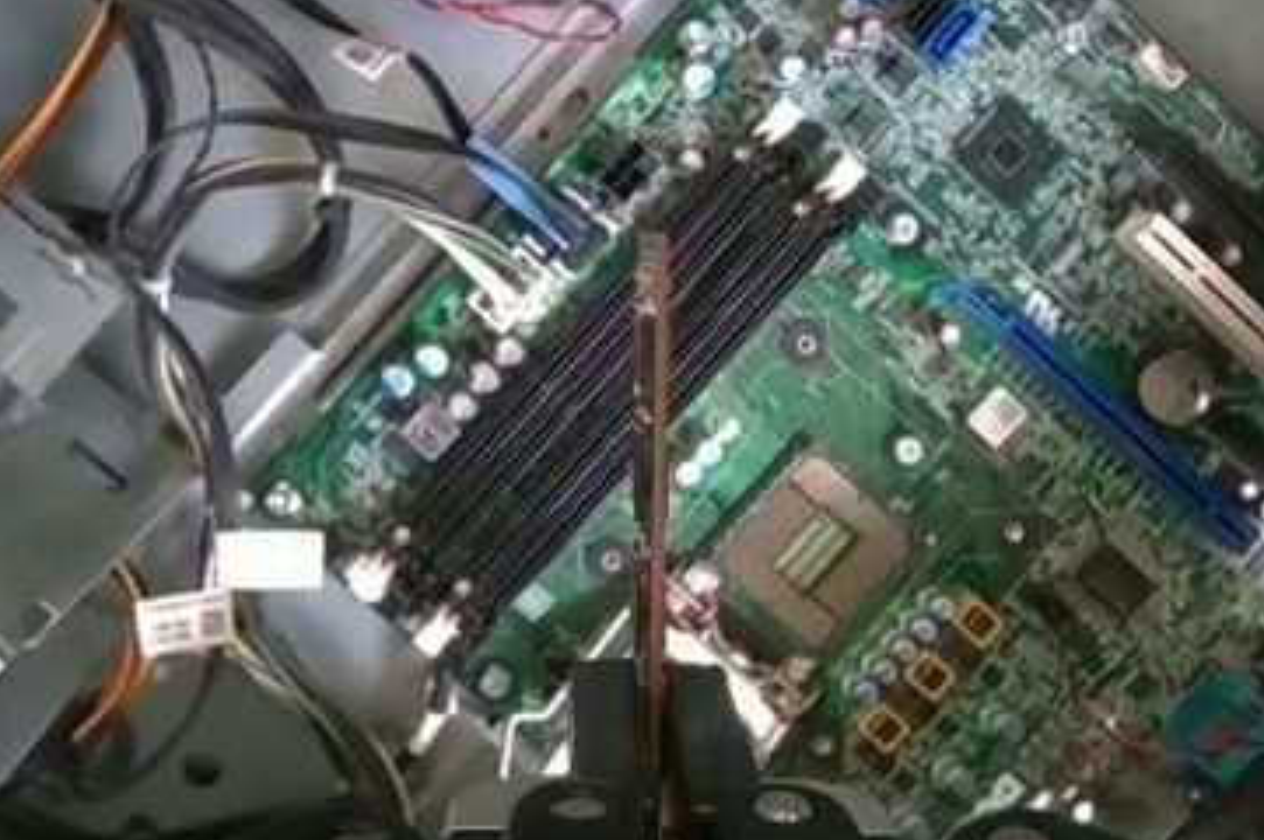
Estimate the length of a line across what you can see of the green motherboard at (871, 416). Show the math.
Real size ≈ 22.1 cm
Edge pixels: (580, 138), (1180, 711)
Size in pixels = √((1180 - 580)² + (711 - 138)²) = 830 px
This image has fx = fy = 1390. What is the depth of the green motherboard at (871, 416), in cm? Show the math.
Distance = focal length × real size / size in pixels = 1390 × 22.1 / 830 = 37.0 cm
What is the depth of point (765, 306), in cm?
34.7
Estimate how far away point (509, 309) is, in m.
0.33
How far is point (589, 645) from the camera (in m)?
0.35
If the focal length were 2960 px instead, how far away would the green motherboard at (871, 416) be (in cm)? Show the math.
Distance = focal length × real size / size in pixels = 2960 × 22.1 / 830 = 78.8 cm
